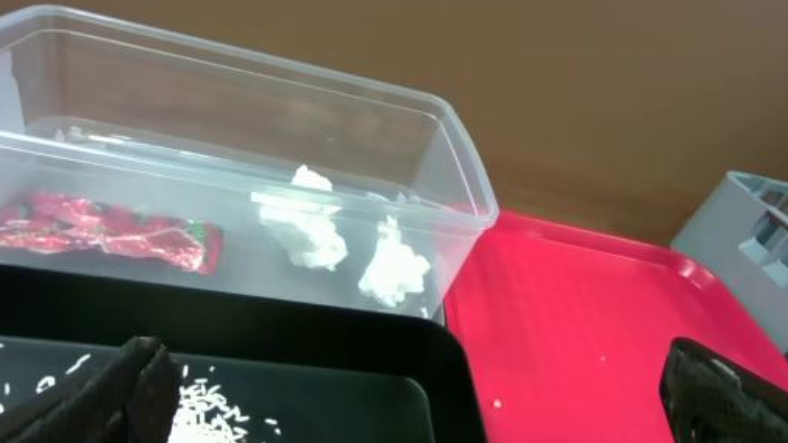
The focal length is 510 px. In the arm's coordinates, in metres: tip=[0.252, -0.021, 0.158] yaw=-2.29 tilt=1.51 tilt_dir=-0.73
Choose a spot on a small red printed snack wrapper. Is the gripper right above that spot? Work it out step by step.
Small red printed snack wrapper: at (53, 223)
Spot straight below the gripper: below the picture
Gap right in the picture ≈ -0.162 m
Gap up in the picture ≈ 0.152 m
Picture right, in the arm's axes = (cos(yaw), sin(yaw)) = (cos(-2.29), sin(-2.29)) = (-0.659, -0.752)
Picture up, in the arm's axes = (-sin(yaw), cos(yaw)) = (0.752, -0.659)
Move = gap right * picture right + gap up * picture up = -0.162 * (-0.659, -0.752) + 0.152 * (0.752, -0.659) = (0.221, 0.022) m
Target = tip + move = (0.252, -0.021) + (0.221, 0.022) = (0.473, 0.001) m
Length of the move = sqrt(0.221^2 + 0.022^2) = 0.222 m
Lined up (within 0.02 m)? 0.222 >= 0.02, so no
